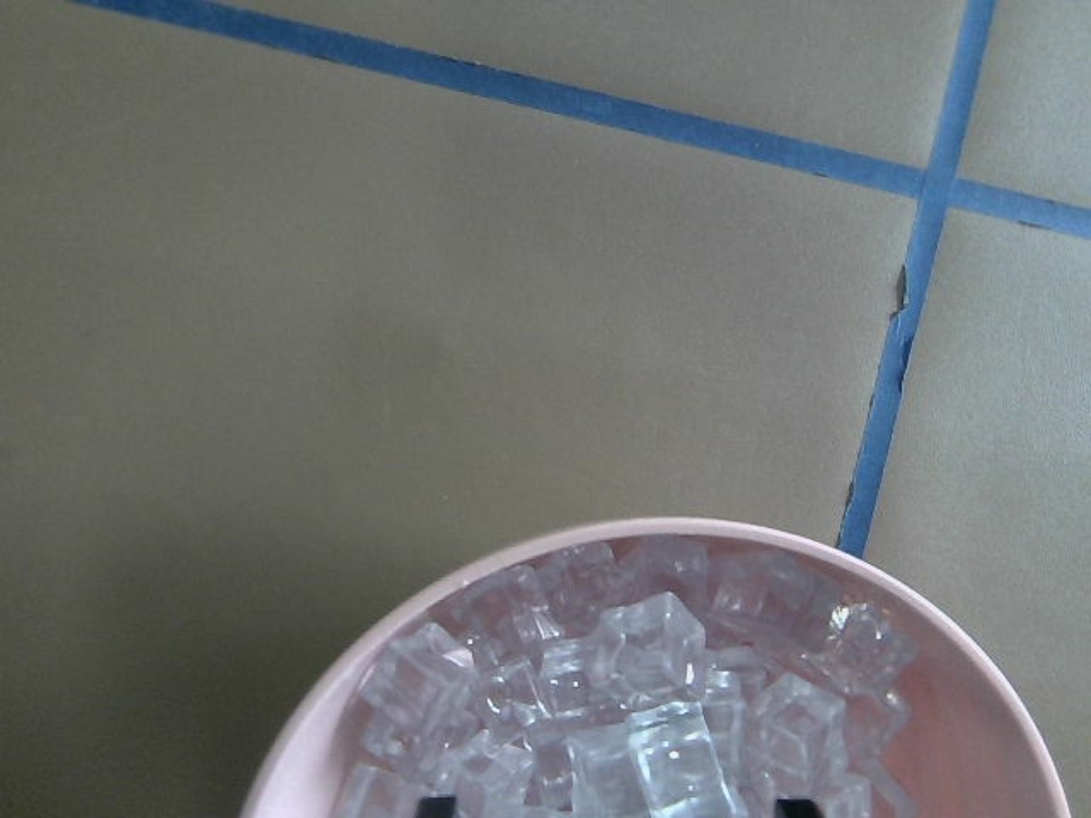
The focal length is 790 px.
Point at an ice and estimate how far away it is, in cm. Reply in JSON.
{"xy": [657, 663], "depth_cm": 20.9}
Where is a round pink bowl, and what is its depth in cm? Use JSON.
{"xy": [972, 757], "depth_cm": 20.8}
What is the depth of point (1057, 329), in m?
0.280
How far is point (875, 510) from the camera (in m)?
0.281
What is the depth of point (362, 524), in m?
0.273
